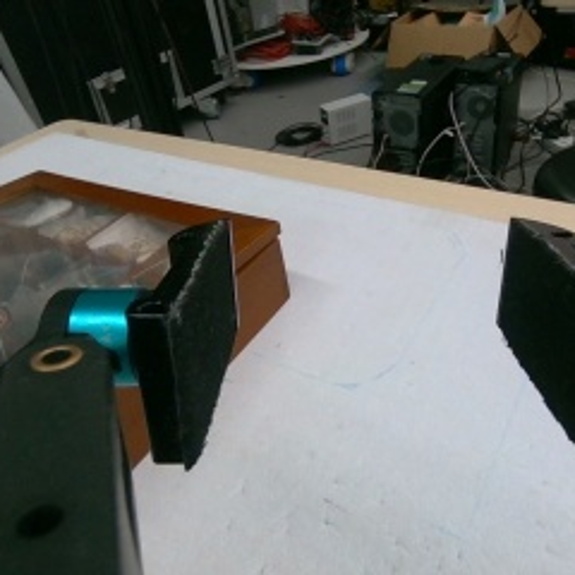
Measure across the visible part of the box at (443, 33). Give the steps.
Physical size ~ 71.8 cm
Edge pixels: (389, 38), (537, 27)
Size in the image = sqrt((537 - 389)**2 + (38 - 27)**2) = 148 px
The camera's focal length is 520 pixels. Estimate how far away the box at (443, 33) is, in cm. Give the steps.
Depth = focal length * physical size / size in the image = 520 * 71.8 / 148 = 252.3 cm
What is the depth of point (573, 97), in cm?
230.1
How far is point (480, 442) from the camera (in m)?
0.27
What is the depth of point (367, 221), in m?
0.44
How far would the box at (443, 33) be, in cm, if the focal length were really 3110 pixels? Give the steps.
Depth = focal length * physical size / size in the image = 3110 * 71.8 / 148 = 1508.8 cm
